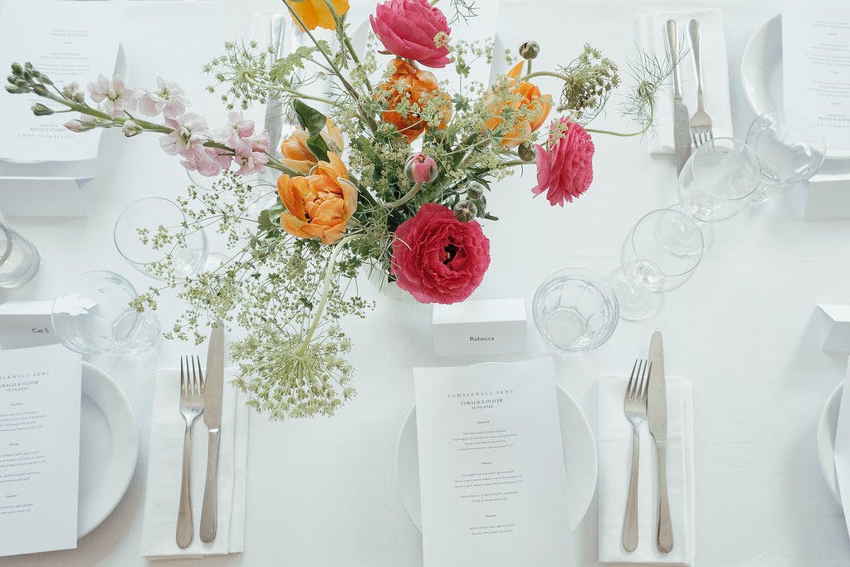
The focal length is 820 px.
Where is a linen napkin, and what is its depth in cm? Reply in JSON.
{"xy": [173, 471], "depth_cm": 83.3}
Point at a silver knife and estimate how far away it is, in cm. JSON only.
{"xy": [214, 428], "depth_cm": 84.5}
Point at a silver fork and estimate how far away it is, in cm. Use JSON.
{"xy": [190, 416], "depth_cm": 85.0}
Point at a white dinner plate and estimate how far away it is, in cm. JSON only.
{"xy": [572, 461], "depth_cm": 81.7}
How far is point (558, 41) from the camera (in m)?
1.015
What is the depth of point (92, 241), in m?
0.942
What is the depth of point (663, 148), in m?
0.938
